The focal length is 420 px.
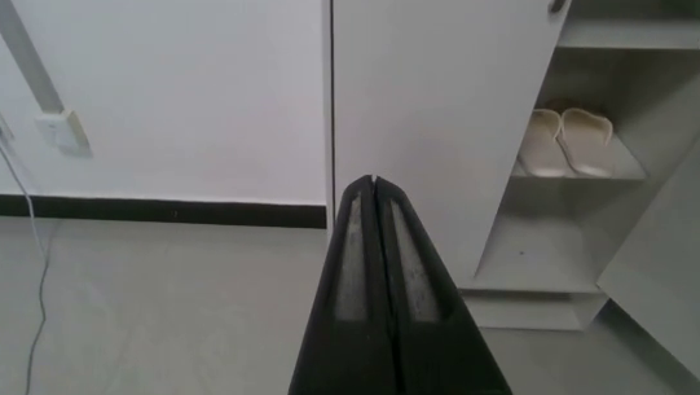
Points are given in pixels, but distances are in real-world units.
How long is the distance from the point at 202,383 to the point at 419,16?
0.698m

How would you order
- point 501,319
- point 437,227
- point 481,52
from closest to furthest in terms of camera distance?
point 481,52
point 437,227
point 501,319

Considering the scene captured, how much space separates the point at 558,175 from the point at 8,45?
947 millimetres

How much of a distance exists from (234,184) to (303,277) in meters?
0.263

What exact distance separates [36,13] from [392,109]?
25.83 inches

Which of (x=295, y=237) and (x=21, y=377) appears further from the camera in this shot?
(x=295, y=237)

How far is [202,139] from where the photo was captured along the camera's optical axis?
0.875 metres

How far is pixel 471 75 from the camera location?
0.483 meters

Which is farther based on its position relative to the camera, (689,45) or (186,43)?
(186,43)

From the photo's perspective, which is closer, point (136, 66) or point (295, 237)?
point (136, 66)

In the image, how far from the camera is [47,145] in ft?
2.933

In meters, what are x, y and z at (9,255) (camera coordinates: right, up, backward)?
(-0.796, -0.136, -0.950)

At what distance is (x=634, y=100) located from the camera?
2.278ft

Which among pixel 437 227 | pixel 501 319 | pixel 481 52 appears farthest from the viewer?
pixel 501 319

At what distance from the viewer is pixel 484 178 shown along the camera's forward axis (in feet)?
1.917

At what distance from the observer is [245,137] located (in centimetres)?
86.9

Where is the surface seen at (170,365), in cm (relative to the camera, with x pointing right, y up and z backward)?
(-33.8, -31.7, -76.9)

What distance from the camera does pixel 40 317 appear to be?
83.6 cm

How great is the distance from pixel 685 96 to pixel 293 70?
60.0 centimetres

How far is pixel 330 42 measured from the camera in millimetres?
448

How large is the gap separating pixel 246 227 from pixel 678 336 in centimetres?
85.6

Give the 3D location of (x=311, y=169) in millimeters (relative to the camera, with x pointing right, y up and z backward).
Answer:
(-86, 61, -922)

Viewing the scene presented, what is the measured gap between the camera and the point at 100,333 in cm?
81.4
